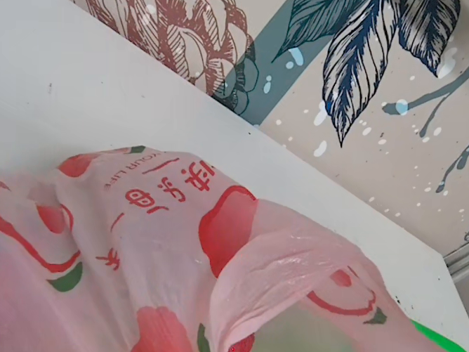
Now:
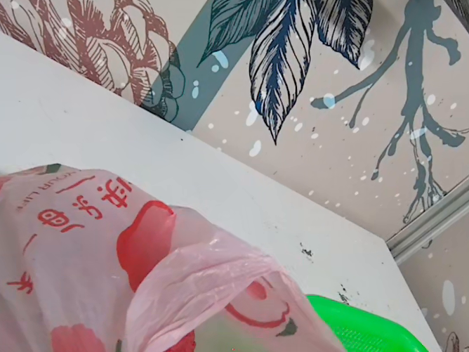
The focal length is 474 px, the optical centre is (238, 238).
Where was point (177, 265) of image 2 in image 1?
[259, 252]
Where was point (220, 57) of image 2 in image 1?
[296, 54]
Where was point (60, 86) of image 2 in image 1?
[139, 71]
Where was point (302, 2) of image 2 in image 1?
[386, 4]
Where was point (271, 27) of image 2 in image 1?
[351, 27]
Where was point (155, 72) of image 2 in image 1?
[230, 63]
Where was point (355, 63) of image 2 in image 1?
[434, 71]
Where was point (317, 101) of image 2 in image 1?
[389, 106]
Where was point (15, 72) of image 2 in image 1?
[100, 53]
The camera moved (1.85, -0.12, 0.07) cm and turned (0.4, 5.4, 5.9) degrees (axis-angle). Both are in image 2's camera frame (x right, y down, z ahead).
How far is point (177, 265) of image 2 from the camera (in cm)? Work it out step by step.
In image 1: (259, 252)
Lens distortion: small
With the camera's turn undone = (259, 252) rotated by (-0.4, -5.4, -5.9) degrees = (216, 255)
Disparity in x = 216 - 177 = 39 px
Pixels from centre = 216 - 238 = -22 px
Depth = (focal length · move right - pixels from centre · move ahead) / disparity = (474 · 1.85 - (-22) · 0.07) / 39 = (876.9 - (-1.54)) / 39 = 878.44 / 39 = 22.5 cm
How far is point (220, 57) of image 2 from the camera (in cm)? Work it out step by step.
In image 1: (296, 54)
Lens distortion: small, but non-square pixels can throw off triangulation
Depth by eye ≈ 63.5 cm
